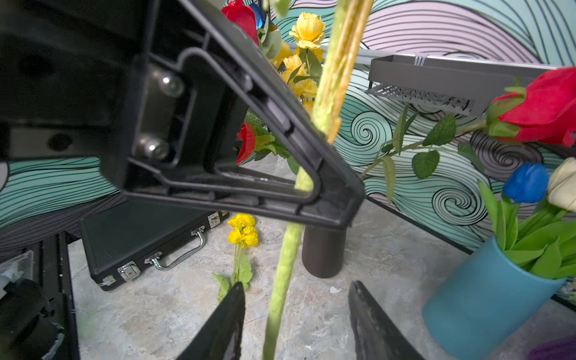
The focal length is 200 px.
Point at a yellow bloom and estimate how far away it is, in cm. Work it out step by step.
Location: (307, 31)
Opposite edges: (296, 24), (323, 39)
Size in the image = √((323 − 296)² + (39 − 24)²) = 31 px
True size ≈ 4.7 cm
Depth = focal length × true size ÷ size in the image = 200 × 4.7 ÷ 31 = 30.3 cm
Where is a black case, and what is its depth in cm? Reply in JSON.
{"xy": [139, 229], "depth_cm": 47.7}
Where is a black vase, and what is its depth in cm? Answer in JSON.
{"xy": [327, 263], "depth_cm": 43.4}
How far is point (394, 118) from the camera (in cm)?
57.0
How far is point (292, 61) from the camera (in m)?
0.33
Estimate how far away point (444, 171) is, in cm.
53.2
